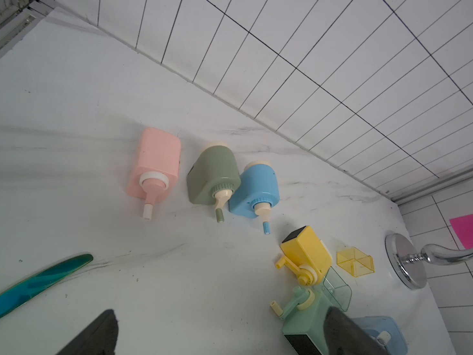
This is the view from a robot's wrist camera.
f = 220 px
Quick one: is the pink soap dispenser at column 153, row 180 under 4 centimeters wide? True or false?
False
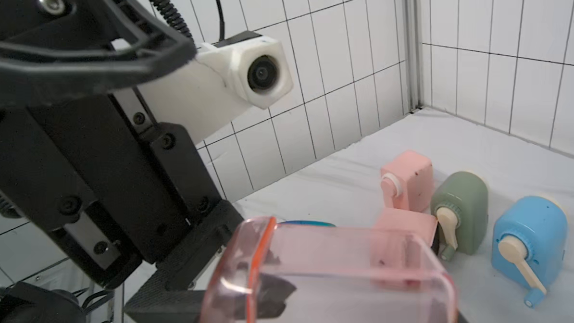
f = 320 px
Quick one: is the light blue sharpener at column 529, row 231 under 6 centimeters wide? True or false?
False
